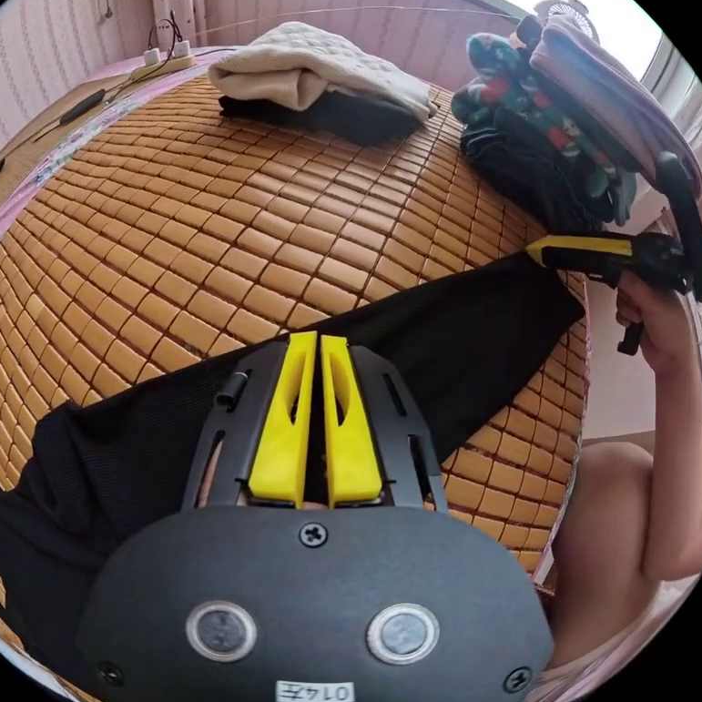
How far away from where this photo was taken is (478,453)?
0.203 metres

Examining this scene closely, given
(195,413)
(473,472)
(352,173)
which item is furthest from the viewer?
(352,173)

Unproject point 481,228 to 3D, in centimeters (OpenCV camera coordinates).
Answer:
(16.6, -14.9, 27.7)

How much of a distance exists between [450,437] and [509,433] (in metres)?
0.076

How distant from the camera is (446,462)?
195 millimetres

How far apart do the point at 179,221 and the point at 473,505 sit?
15.50 inches

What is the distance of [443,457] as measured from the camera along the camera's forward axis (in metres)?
0.192

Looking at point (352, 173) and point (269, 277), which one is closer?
point (269, 277)

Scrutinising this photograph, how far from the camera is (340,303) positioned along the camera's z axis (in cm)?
21.3

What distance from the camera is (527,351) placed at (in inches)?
8.80

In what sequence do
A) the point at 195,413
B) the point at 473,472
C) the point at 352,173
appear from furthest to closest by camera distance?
the point at 352,173, the point at 473,472, the point at 195,413

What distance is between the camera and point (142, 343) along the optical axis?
171 mm

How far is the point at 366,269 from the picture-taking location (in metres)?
0.227

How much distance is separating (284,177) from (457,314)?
23.7 cm

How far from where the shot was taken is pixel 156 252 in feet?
0.635

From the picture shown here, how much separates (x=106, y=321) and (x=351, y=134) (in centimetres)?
37.3

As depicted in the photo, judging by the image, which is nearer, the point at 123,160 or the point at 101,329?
the point at 101,329

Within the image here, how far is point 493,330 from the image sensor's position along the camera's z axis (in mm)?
216

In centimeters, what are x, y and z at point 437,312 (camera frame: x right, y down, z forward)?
(7.4, -3.2, 21.2)

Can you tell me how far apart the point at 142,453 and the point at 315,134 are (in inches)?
16.35

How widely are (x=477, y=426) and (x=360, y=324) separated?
0.434 feet

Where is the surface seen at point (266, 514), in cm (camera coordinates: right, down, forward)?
(-1.8, 3.8, 5.0)

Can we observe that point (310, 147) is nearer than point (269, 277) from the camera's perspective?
No
